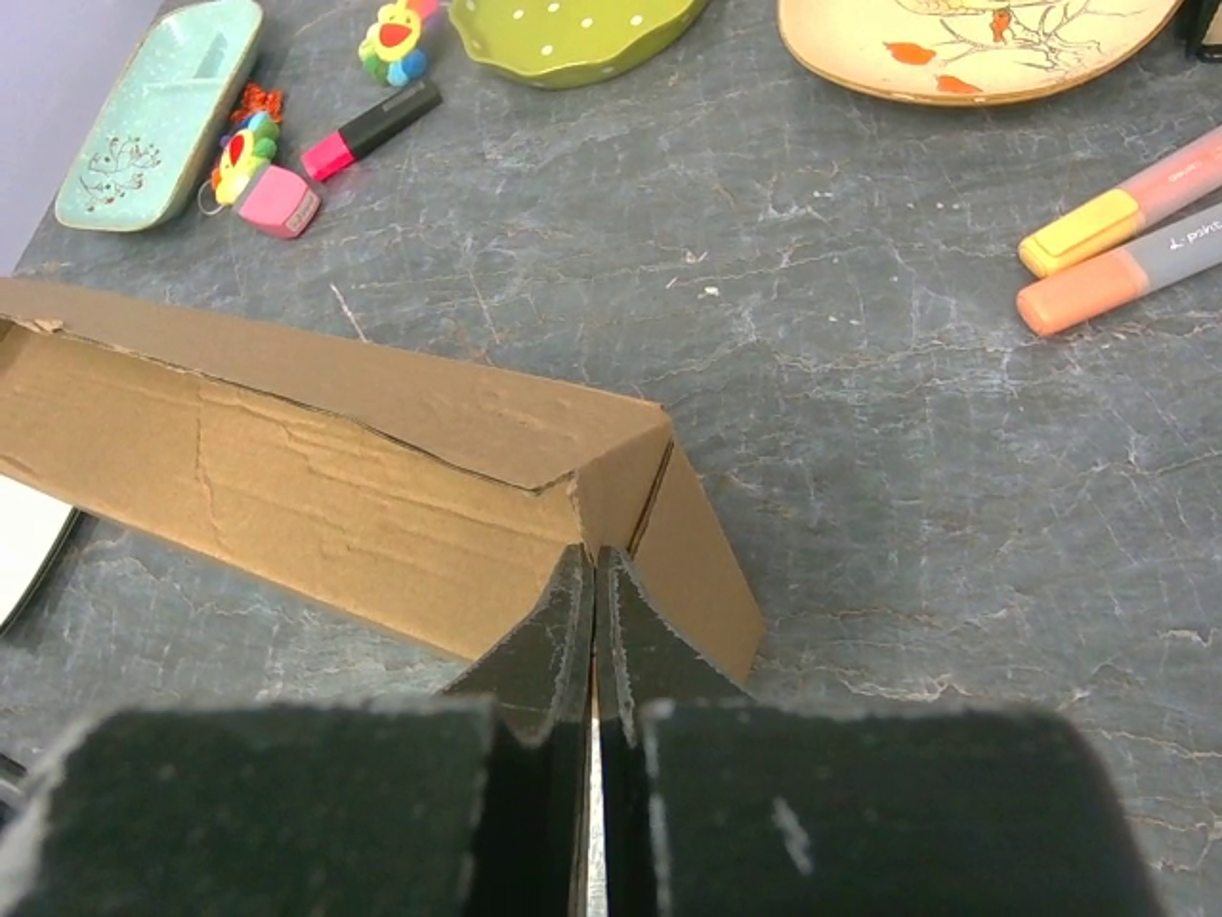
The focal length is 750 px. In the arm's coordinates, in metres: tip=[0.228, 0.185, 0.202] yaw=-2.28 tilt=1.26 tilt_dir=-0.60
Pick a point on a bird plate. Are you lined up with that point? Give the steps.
Bird plate: pixel (927, 52)
Spot straight below the gripper: (752, 666)
Gap right in the picture ~ 0.117 m
Gap up in the picture ~ 0.300 m
Picture right, in the arm's axes = (cos(yaw), sin(yaw)) = (cos(-2.28), sin(-2.28)) = (-0.651, -0.759)
Picture up, in the arm's axes = (-sin(yaw), cos(yaw)) = (0.759, -0.651)
Move = gap right * picture right + gap up * picture up = 0.117 * (-0.651, -0.759) + 0.300 * (0.759, -0.651) = (0.152, -0.284) m
Target = tip + move = (0.228, 0.185) + (0.152, -0.284) = (0.380, -0.099) m
Distance to move = sqrt(0.152**2 + (-0.284)**2) = 0.322 m
Lined up (within 0.02 m)? 0.322 >= 0.02, so no
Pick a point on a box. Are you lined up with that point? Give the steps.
Box: pixel (405, 488)
Spot straight below the gripper: (752, 666)
Gap right in the picture ~ -0.056 m
Gap up in the picture ~ 0.028 m
Picture right, in the arm's axes = (cos(yaw), sin(yaw)) = (cos(-2.28), sin(-2.28)) = (-0.651, -0.759)
Picture up, in the arm's axes = (-sin(yaw), cos(yaw)) = (0.759, -0.651)
Move = gap right * picture right + gap up * picture up = -0.056 * (-0.651, -0.759) + 0.028 * (0.759, -0.651) = (0.058, 0.024) m
Target = tip + move = (0.228, 0.185) + (0.058, 0.024) = (0.286, 0.209) m
Distance to move = sqrt(0.058**2 + 0.024**2) = 0.063 m
Lined up (within 0.02 m)? 0.063 >= 0.02, so no
